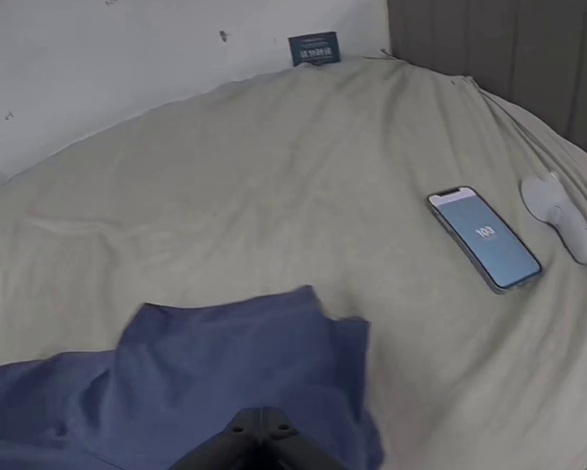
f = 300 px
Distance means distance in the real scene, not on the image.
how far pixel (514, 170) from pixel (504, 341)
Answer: 27.1 centimetres.
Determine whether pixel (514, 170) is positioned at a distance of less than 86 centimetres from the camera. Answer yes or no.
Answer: Yes.
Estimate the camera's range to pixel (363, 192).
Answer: 36.6 centimetres.
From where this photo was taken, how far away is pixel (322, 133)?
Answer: 49.2 centimetres.
